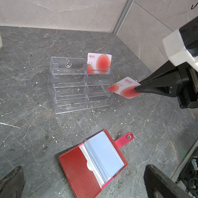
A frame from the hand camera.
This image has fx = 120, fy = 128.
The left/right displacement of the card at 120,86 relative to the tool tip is 8 cm to the right.
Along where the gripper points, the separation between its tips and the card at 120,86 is 18 cm.
